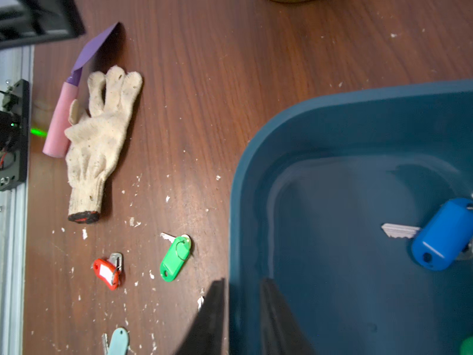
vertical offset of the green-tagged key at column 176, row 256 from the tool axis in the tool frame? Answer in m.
down: 0.069 meters
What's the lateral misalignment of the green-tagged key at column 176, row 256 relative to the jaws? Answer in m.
left: 0.057 meters
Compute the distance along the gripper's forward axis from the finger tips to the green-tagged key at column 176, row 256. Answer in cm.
8.4 centimeters
